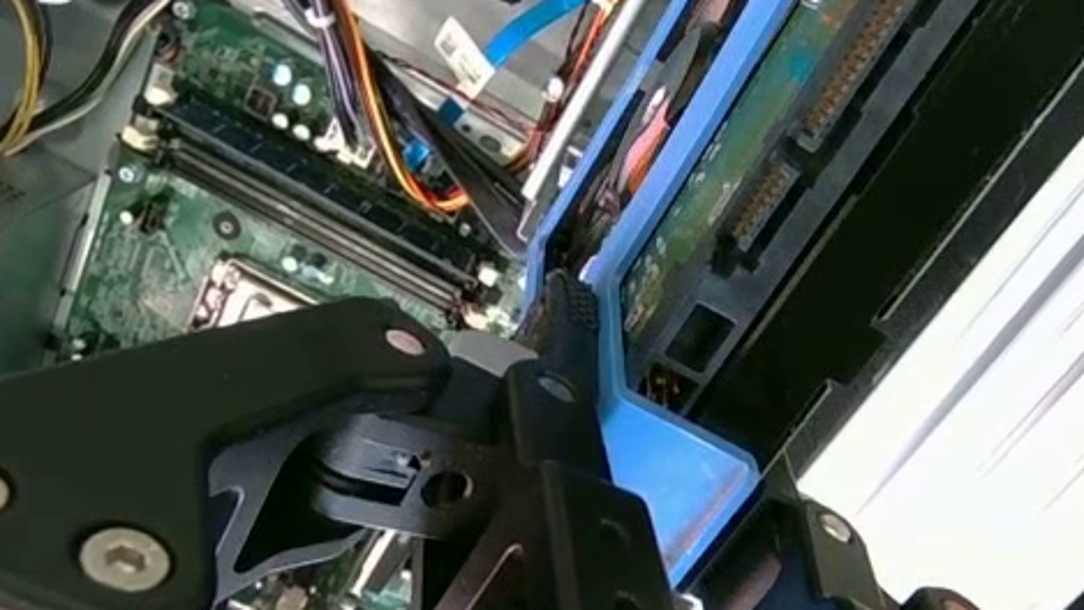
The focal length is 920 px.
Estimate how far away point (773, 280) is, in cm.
13.9
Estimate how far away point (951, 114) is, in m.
0.127
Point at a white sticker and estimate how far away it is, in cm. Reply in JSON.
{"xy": [461, 54], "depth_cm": 31.5}
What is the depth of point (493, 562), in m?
0.099
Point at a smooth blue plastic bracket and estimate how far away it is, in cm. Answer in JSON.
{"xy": [692, 477], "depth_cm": 13.4}
